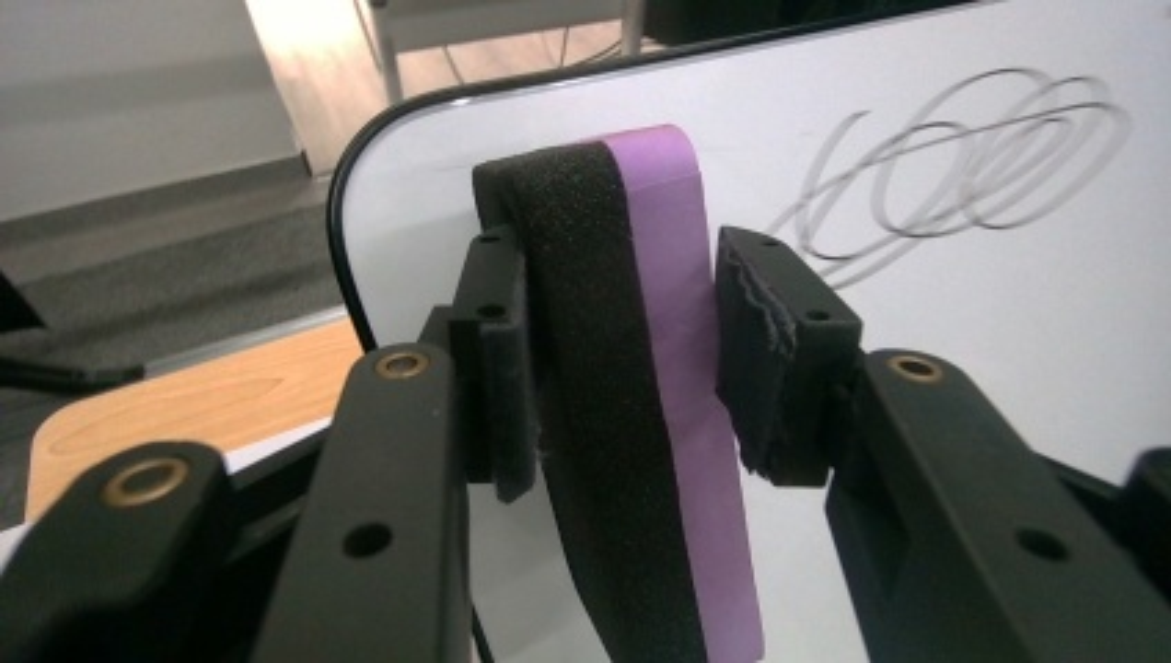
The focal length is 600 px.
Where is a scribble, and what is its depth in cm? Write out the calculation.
Position in the image: (1048, 139)
Edge pixels: (924, 107), (966, 230)
Span in pixels = √((966 - 924)² + (230 - 107)²) = 130 px
Physical span ≈ 4.9 cm
Depth = focal length · physical span / span in pixels = 600 · 4.9 / 130 = 22.6 cm
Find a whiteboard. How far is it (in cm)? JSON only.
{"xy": [937, 142], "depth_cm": 21.2}
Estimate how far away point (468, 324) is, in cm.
8.0
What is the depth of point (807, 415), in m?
0.087
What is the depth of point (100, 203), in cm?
142.0
